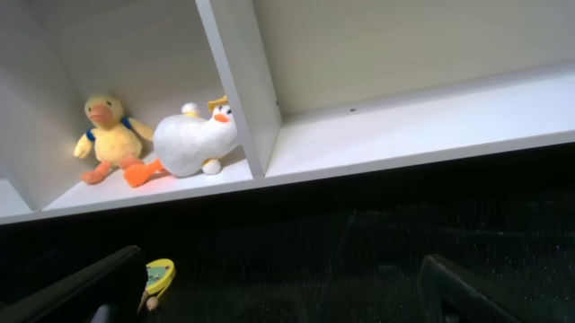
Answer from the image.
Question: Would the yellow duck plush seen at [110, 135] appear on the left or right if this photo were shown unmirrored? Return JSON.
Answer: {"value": "left"}

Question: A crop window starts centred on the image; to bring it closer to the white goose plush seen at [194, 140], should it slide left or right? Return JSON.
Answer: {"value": "left"}

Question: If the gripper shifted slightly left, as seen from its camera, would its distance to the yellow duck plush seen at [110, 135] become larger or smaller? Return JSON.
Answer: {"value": "smaller"}

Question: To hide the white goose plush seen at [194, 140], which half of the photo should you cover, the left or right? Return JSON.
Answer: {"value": "left"}

